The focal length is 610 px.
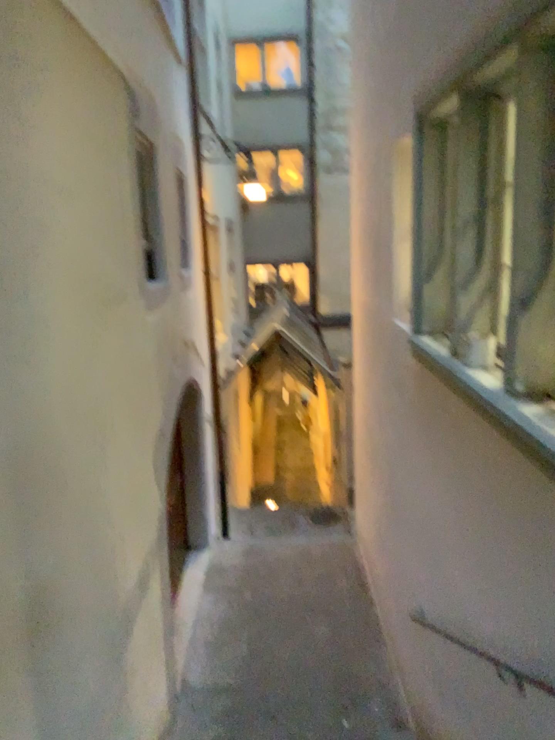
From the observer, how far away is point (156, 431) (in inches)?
167

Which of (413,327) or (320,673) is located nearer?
(413,327)

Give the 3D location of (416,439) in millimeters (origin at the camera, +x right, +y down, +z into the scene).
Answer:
(810, 449, 3521)

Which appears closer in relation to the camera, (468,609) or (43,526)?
(43,526)

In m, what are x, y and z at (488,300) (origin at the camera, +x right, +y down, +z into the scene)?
(0.84, -0.24, 2.40)

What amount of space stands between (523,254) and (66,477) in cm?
184

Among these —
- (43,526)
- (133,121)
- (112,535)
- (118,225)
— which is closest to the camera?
(43,526)

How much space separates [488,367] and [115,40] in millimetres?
2552

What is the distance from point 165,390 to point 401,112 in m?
2.54

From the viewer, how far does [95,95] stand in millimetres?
2906

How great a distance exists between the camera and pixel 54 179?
2279 millimetres

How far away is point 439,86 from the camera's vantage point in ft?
9.44

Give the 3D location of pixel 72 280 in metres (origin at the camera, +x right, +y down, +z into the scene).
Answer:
(-0.82, -0.33, 2.44)

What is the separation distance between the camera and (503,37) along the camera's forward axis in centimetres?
217

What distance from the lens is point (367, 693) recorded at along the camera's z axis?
14.6ft

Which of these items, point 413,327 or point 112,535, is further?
point 413,327

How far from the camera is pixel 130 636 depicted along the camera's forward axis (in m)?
3.32

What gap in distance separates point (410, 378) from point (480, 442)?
120 centimetres

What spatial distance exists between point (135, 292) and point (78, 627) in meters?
1.98

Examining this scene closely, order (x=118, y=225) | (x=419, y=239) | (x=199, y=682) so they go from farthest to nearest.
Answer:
(x=199, y=682) > (x=419, y=239) > (x=118, y=225)

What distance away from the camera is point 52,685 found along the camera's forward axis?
6.86 feet

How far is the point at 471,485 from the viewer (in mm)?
2537

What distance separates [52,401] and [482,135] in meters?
2.05
